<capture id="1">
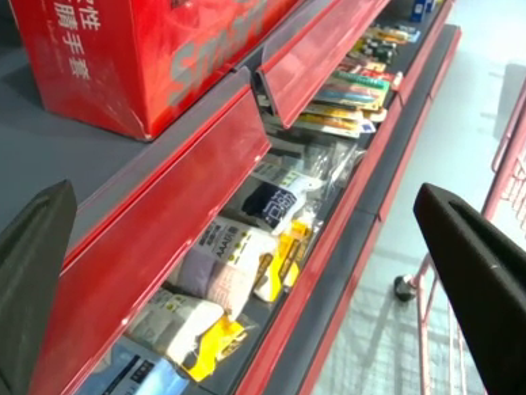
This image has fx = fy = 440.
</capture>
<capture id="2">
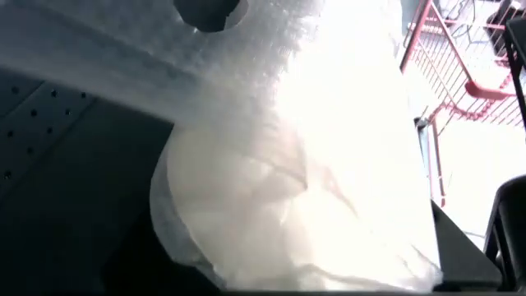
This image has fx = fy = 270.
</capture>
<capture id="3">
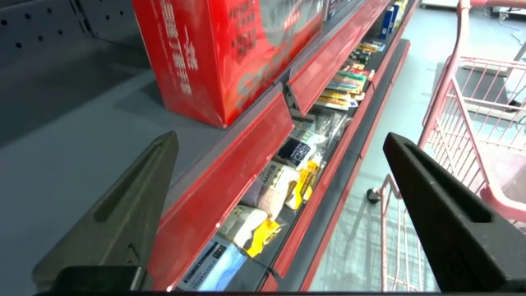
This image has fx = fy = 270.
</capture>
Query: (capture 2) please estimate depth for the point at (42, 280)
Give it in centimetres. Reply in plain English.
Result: Depth: 20.1 cm.
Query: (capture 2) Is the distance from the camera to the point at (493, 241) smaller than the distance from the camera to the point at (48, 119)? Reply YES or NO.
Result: NO
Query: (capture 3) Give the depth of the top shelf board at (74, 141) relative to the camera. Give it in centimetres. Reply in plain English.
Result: The camera is 21.5 cm from the top shelf board at (74, 141).
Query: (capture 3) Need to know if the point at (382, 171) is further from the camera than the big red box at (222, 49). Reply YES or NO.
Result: YES
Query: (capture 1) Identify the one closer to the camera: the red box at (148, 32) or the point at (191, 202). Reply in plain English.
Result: The red box at (148, 32), I think.
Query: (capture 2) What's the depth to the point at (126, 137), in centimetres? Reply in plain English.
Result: 27.3 cm from the camera.
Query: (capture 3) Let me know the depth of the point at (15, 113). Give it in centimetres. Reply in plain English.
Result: The point at (15, 113) sits about 24.5 cm away.
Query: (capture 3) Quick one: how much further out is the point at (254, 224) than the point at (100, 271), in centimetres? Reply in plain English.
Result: That's about 54.1 cm.
